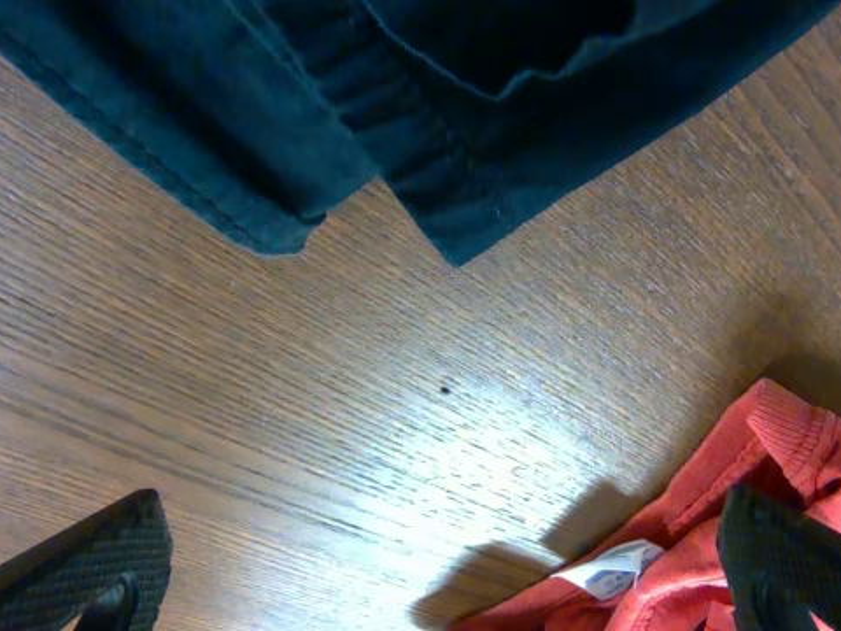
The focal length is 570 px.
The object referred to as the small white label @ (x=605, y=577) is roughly 0.033m long.
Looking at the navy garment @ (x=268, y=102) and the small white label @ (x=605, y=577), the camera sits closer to the navy garment.
